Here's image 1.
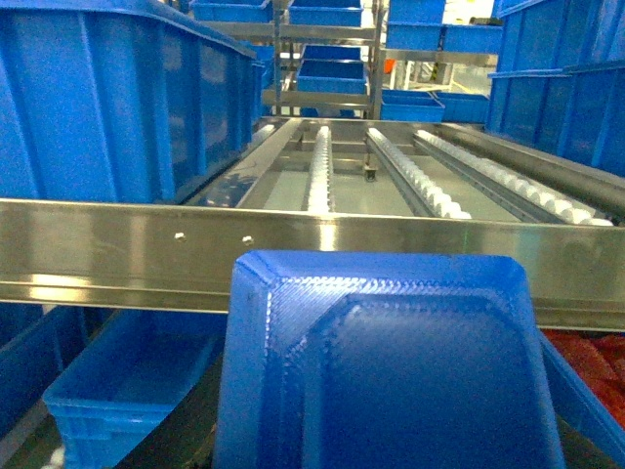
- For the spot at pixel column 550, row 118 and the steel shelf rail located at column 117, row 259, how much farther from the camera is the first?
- 19.5 inches
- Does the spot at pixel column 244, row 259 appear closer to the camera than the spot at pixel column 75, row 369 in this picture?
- yes
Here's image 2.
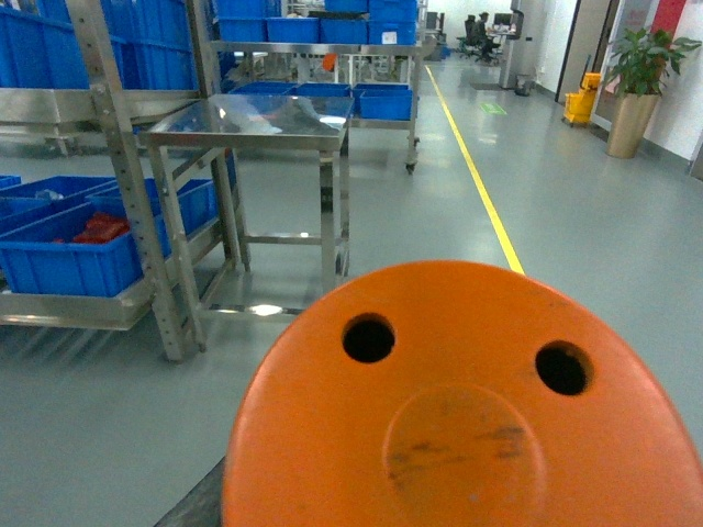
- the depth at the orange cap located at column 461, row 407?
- 2.8 inches
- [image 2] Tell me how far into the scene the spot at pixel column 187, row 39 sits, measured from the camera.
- 63.7 inches
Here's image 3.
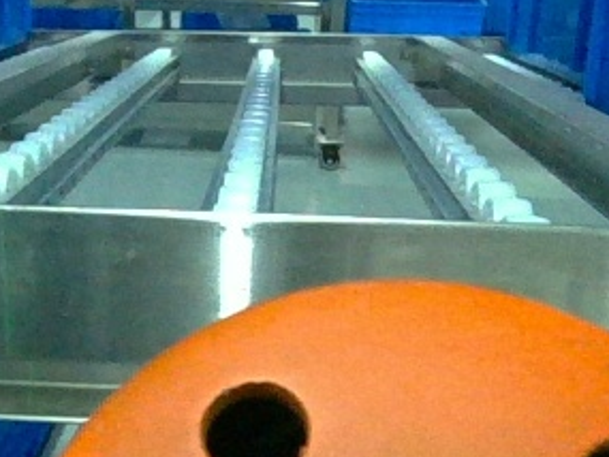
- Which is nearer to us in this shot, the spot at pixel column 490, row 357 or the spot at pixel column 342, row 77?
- the spot at pixel column 490, row 357
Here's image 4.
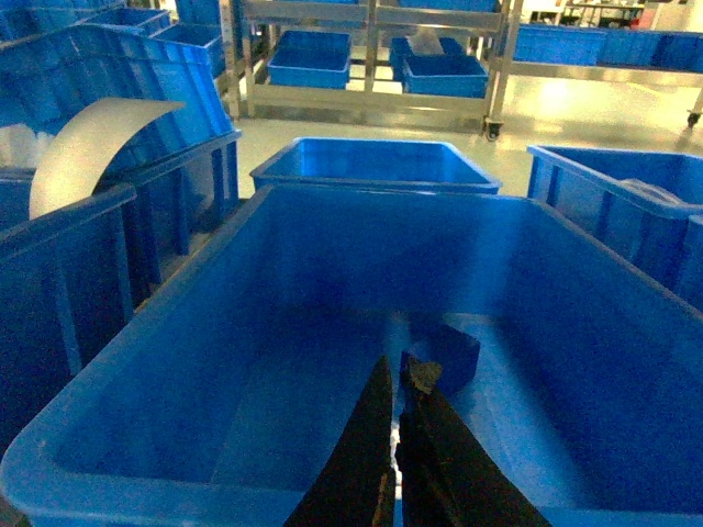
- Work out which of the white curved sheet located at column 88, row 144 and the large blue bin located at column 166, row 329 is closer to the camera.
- the large blue bin
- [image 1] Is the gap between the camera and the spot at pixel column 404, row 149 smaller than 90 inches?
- yes
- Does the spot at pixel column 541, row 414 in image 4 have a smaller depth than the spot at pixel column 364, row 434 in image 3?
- no
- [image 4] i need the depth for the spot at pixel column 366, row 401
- 3.3 inches
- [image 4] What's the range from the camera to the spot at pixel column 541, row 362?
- 17.8 inches
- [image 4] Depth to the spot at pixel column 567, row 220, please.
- 17.3 inches
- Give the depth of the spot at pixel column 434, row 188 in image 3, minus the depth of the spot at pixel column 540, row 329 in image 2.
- 21.2 inches
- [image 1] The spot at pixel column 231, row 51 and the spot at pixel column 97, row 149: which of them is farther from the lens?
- the spot at pixel column 231, row 51
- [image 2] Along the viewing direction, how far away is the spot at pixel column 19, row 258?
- 48.3 inches
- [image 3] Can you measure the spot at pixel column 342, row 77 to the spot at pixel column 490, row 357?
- 47.2 inches
